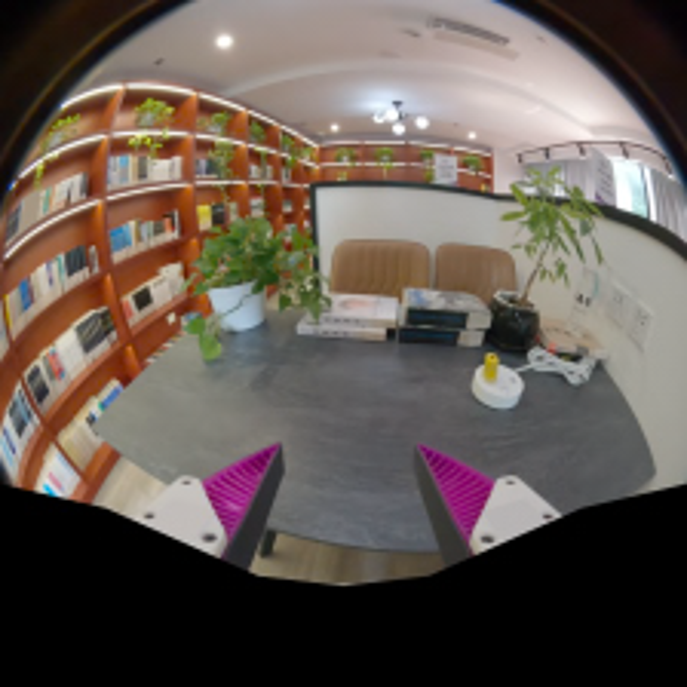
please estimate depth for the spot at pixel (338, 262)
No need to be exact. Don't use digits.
One thousand eighty-three millimetres.
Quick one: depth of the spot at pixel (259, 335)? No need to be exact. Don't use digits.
Six hundred fifty-seven millimetres.
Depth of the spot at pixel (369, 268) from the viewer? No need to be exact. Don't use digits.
One thousand seventy-eight millimetres.
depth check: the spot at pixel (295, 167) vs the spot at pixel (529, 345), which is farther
The spot at pixel (295, 167).
